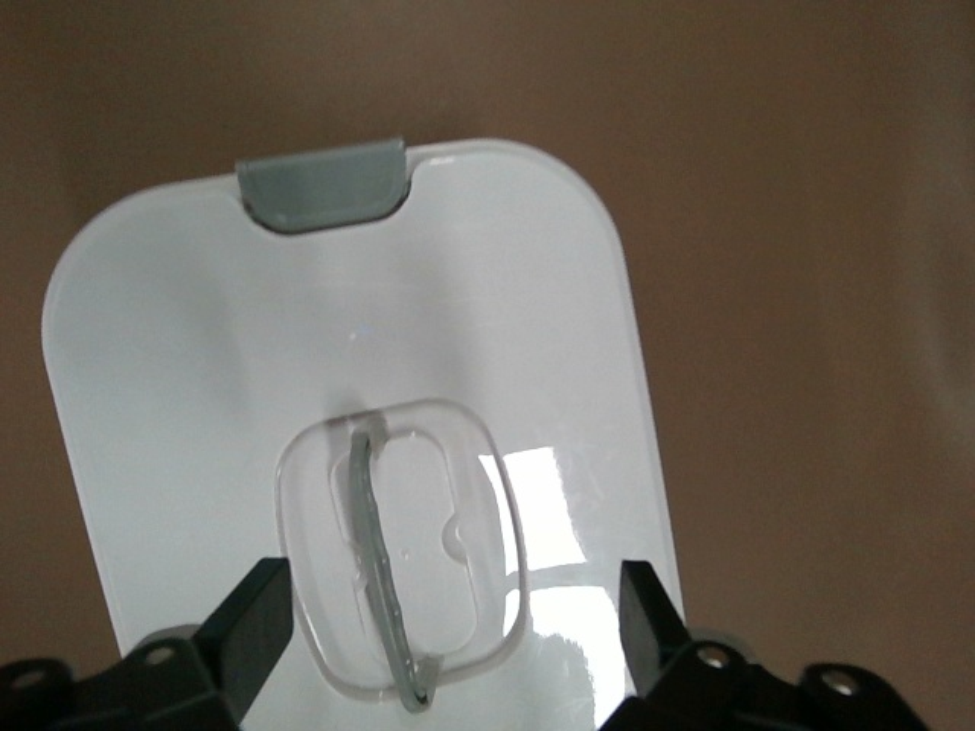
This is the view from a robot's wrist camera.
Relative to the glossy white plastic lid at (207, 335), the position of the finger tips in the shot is lower.
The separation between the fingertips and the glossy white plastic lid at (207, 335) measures 13.9 centimeters.
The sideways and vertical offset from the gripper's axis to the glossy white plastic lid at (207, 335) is 9.9 centimeters to the left and 7.0 centimeters up.
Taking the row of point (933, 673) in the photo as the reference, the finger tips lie above it.
